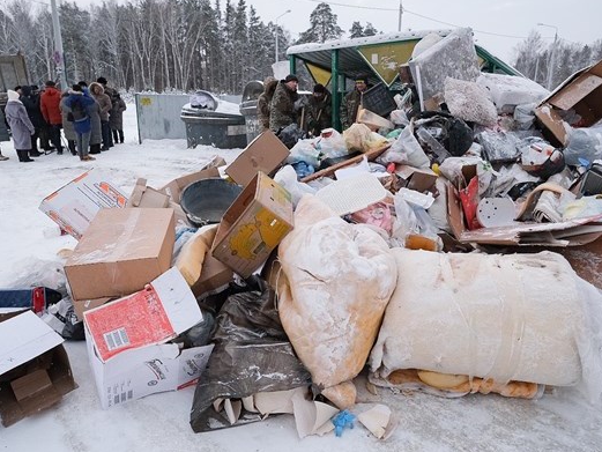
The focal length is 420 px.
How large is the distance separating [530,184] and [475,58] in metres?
2.03

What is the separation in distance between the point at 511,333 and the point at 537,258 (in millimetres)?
484

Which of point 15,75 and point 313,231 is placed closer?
point 313,231

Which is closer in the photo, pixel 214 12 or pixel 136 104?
pixel 136 104

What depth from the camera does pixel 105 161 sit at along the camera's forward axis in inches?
310

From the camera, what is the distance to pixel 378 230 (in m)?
2.76

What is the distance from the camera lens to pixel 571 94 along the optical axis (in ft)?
15.0

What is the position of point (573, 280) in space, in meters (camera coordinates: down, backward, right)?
(0.25, -1.92, 1.26)

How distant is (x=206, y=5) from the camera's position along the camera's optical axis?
34.6 metres

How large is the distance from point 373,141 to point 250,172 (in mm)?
1338

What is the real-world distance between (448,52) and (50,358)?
16.0 feet

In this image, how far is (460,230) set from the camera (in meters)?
3.00

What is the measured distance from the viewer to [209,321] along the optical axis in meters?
2.21

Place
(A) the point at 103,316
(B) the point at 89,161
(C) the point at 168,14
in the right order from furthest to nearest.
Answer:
1. (C) the point at 168,14
2. (B) the point at 89,161
3. (A) the point at 103,316

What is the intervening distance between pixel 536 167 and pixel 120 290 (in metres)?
3.64

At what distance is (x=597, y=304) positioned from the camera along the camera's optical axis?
6.17 ft

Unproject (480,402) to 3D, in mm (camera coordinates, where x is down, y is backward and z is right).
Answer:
(855, -2023, 866)

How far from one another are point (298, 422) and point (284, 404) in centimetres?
11

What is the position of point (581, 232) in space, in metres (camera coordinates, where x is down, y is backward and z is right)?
(0.04, -2.42, 1.63)

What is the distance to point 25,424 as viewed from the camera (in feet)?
6.19

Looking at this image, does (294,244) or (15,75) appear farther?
(15,75)

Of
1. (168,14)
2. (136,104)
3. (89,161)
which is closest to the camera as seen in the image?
(89,161)

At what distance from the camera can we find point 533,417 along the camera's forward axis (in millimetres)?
1934
